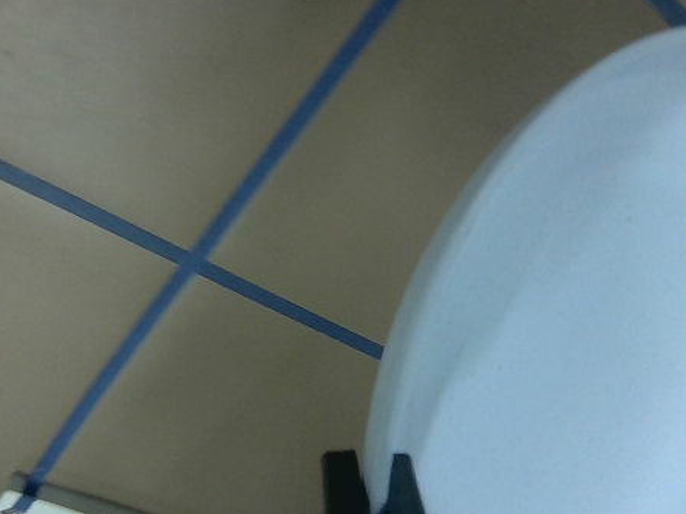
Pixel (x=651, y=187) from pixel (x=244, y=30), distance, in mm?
about 191 millimetres
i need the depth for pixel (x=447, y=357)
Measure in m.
about 0.191 metres
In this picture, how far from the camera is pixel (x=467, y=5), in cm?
about 32.7 centimetres
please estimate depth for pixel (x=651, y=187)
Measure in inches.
about 7.9 inches
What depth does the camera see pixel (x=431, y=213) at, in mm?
about 385 millimetres
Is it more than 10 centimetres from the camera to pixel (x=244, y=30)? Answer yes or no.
yes
